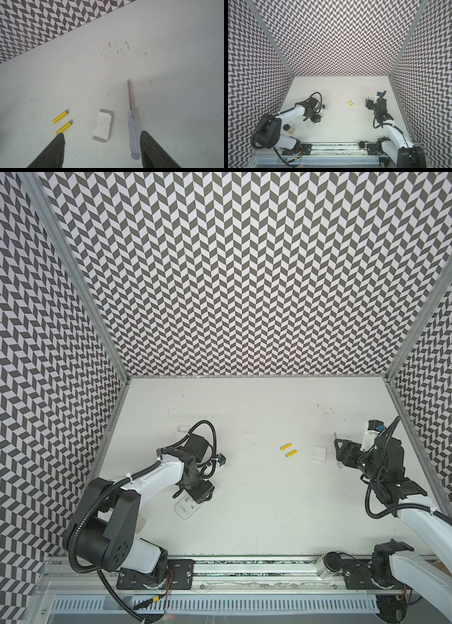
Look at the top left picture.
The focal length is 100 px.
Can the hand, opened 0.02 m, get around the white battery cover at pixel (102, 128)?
No
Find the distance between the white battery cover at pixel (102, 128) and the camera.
0.218 m
